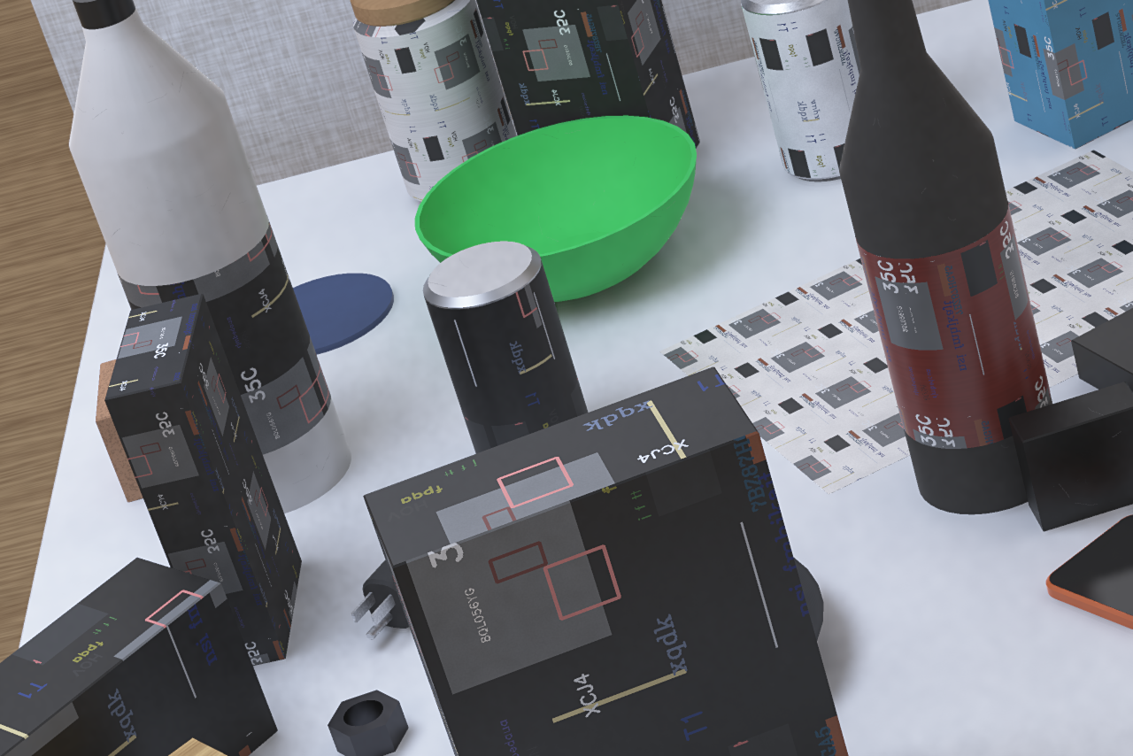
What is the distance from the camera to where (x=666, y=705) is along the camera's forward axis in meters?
1.326

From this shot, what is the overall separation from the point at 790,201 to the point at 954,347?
0.412m

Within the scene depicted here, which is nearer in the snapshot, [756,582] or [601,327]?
[756,582]

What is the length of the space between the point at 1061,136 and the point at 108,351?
2.011 ft

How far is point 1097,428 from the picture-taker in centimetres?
152.7

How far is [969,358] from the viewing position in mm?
1534

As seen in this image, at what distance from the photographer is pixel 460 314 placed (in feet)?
5.459

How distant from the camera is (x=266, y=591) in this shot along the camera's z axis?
5.336 feet

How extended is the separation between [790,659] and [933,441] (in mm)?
266

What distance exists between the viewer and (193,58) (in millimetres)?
2176

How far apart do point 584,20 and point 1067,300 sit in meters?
0.377

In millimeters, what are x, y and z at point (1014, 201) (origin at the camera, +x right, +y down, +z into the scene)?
(264, -104, 1851)

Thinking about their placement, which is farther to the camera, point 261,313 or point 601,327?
point 601,327

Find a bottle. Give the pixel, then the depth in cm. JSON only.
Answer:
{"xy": [200, 234], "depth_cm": 168.1}

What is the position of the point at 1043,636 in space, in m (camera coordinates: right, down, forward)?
(0.224, 0.121, 1.478)

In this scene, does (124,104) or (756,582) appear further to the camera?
(124,104)

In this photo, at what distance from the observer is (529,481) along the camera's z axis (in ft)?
4.246

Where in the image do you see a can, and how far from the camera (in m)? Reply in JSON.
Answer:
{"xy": [503, 343], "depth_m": 1.670}

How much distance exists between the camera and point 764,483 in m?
1.291
